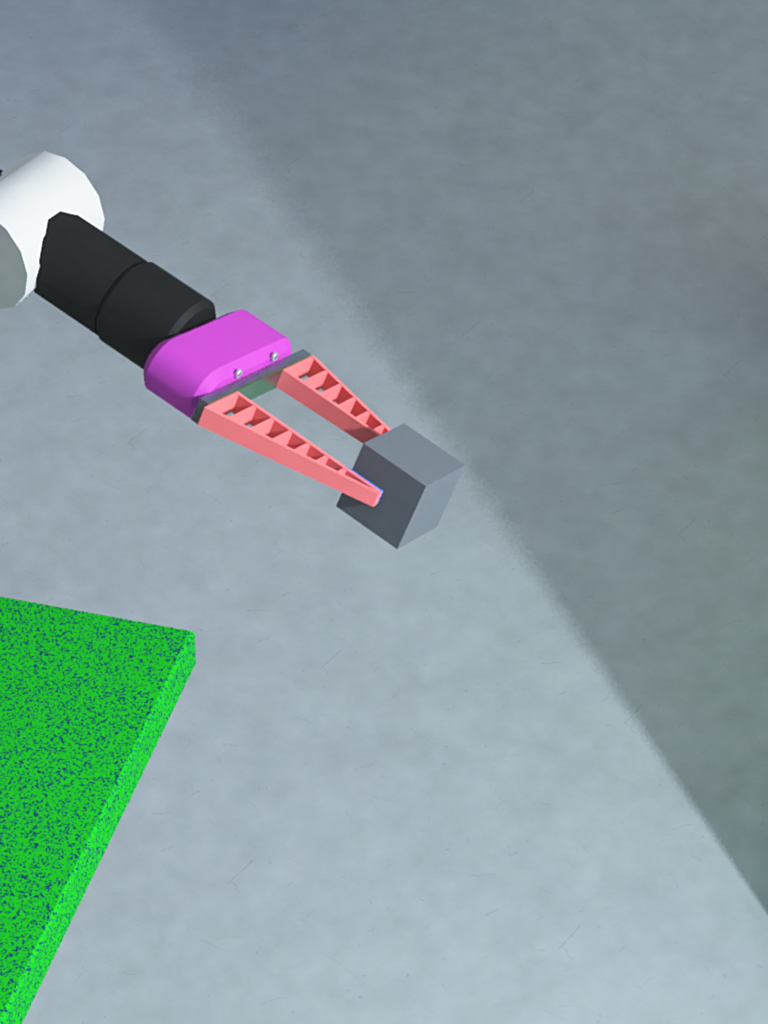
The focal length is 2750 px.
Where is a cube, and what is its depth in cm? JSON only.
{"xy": [404, 485], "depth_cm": 133.8}
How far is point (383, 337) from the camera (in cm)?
361.3
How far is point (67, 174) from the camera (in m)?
1.429
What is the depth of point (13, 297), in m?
1.415
